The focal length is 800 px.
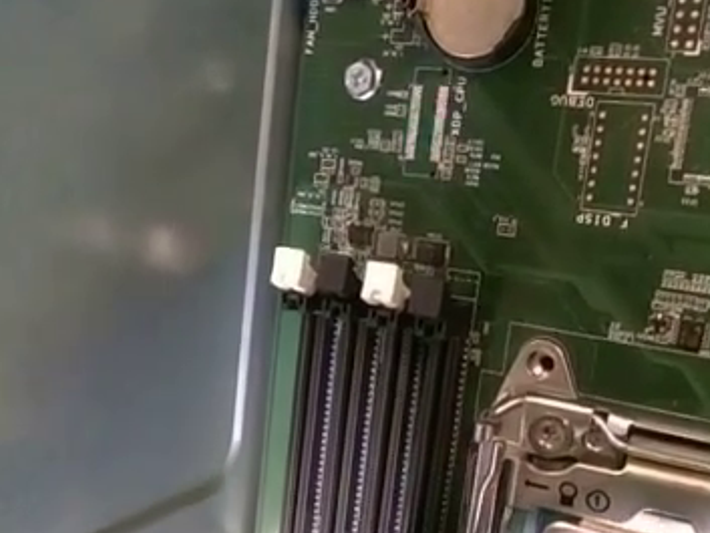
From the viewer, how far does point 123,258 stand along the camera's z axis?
0.14 metres

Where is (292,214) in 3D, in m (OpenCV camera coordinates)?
(-0.014, -0.011, 0.179)

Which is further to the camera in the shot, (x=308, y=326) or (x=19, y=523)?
(x=308, y=326)

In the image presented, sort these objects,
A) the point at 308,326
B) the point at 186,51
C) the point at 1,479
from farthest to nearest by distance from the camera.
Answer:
the point at 308,326, the point at 186,51, the point at 1,479

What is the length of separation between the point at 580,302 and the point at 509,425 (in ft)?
0.09

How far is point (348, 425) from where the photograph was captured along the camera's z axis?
0.17m

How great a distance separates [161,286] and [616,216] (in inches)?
3.38

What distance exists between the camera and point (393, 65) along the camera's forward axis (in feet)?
0.55

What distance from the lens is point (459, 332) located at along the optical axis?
0.528 feet

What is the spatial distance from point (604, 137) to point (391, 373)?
0.06 metres

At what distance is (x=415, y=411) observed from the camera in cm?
16.5

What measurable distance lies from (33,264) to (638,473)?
10.9 cm

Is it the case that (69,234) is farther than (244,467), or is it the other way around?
(244,467)

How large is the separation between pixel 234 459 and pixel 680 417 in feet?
0.31

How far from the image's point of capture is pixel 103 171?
0.14m

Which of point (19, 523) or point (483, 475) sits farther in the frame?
point (483, 475)

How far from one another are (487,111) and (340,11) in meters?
0.04

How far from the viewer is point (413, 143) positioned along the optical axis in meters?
0.17

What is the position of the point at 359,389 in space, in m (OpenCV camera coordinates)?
(0.001, 0.026, 0.168)

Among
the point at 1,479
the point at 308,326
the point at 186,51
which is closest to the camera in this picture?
the point at 1,479

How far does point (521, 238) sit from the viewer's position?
0.16 metres

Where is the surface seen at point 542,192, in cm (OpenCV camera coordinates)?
(3.6, -1.4, 15.4)

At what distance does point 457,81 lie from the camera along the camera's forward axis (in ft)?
0.53
